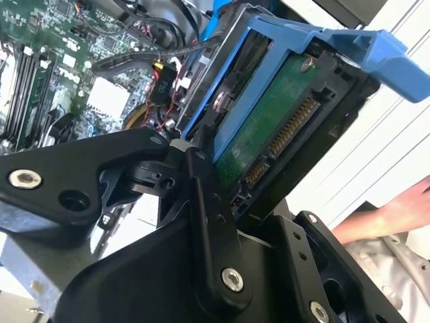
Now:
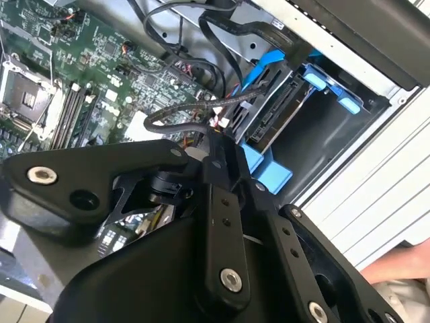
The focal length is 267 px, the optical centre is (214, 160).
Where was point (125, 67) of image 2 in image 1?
[81, 29]
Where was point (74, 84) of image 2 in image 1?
[26, 47]
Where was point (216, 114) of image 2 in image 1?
[177, 75]
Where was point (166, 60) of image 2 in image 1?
[125, 22]
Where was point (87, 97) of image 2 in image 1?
[41, 61]
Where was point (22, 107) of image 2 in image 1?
out of view
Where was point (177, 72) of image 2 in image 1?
[137, 33]
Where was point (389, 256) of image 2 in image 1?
[356, 217]
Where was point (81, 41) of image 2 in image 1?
[30, 0]
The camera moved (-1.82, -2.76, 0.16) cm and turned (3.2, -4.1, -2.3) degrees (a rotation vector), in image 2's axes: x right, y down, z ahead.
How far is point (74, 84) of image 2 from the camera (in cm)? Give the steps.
In image 1: (26, 47)
Lens distortion: small
Without the rotation = (26, 47) rotated by (-3.2, 4.1, 2.3) degrees = (61, 62)
Disparity in y = 62 - 84 = -22 px
Pixels from centre = 62 - 160 = -98 px
Depth = (focal length × move down - pixels from centre × move ahead) / disparity = (267 × (-2.76) - (-98) × 0.16) / (-22) = (-736.92 - (-15.68)) / (-22) = -721.24 / (-22) = 32.8 cm
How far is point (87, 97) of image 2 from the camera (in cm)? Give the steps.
In image 1: (41, 61)
Lens distortion: small
Without the rotation = (41, 61) rotated by (-3.2, 4.1, 2.3) degrees = (73, 75)
Disparity in y = 75 - 97 = -22 px
Pixels from centre = 75 - 160 = -85 px
Depth = (focal length × move down - pixels from centre × move ahead) / disparity = (267 × (-2.76) - (-85) × 0.16) / (-22) = (-736.92 - (-13.6)) / (-22) = -723.32 / (-22) = 32.9 cm
